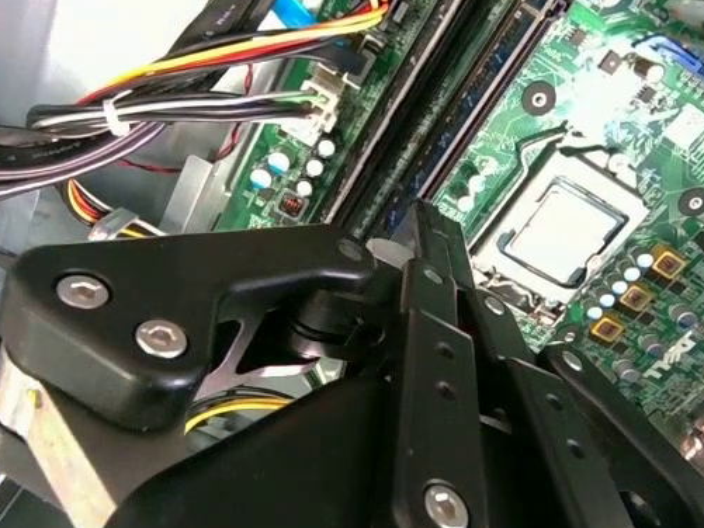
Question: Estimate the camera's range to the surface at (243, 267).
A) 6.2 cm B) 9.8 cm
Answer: B

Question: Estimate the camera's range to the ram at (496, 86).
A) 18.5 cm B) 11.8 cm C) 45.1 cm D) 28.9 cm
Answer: A

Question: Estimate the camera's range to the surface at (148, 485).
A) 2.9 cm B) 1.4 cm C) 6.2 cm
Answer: C

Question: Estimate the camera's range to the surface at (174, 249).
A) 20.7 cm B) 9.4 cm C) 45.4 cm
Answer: B

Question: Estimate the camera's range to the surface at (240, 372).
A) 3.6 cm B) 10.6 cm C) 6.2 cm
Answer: B

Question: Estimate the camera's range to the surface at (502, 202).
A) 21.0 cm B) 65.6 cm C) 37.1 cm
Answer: A

